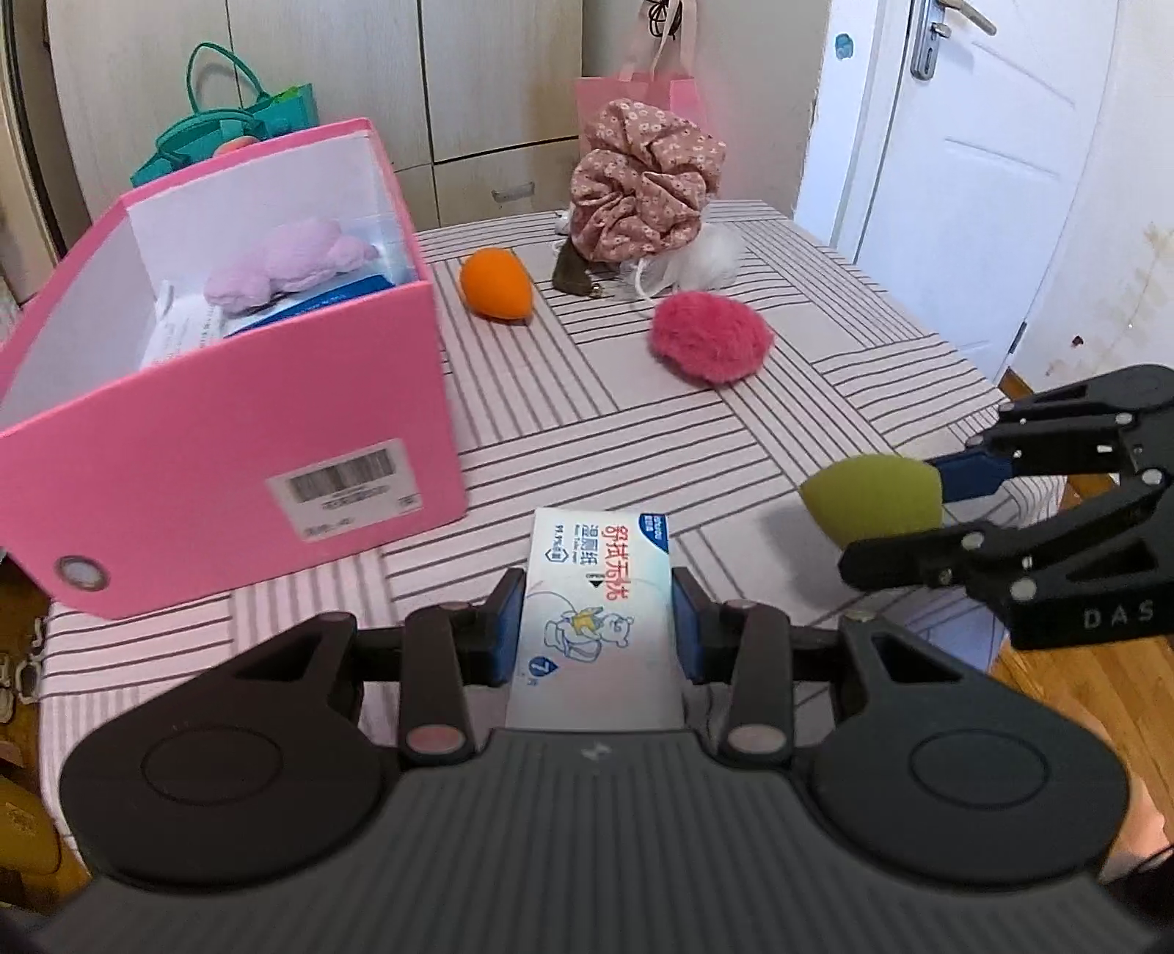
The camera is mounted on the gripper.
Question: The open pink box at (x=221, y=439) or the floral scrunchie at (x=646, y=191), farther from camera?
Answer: the floral scrunchie

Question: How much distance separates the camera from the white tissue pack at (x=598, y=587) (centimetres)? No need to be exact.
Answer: 14cm

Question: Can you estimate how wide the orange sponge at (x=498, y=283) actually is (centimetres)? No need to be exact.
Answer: 4cm

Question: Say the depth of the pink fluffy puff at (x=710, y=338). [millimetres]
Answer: 271mm

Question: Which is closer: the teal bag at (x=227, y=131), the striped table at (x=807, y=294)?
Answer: the striped table

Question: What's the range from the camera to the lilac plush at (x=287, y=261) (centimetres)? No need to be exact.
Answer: 29cm

